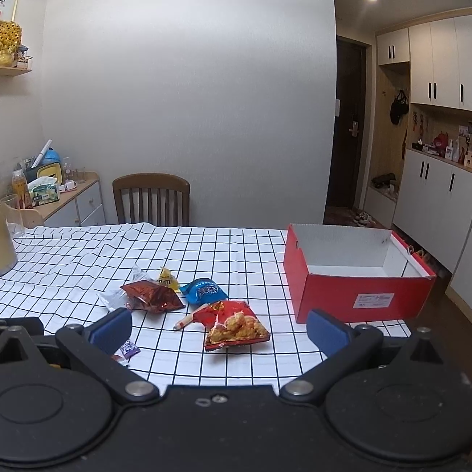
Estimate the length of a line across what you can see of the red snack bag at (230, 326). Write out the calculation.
Actual size ~ 7.1 cm
Endpoints: (226, 300), (234, 345)
Size in pixels = sqrt((234 - 226)**2 + (345 - 300)**2) = 46 px
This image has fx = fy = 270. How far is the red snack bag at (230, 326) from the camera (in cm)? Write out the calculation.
Distance = focal length * actual size / size in pixels = 270 * 7.1 / 46 = 41.7 cm
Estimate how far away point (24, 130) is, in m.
1.019
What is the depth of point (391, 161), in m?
2.625
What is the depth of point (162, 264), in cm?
63.0
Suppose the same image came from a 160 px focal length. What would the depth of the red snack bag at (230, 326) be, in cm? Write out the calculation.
Distance = focal length * actual size / size in pixels = 160 * 7.1 / 46 = 24.7 cm
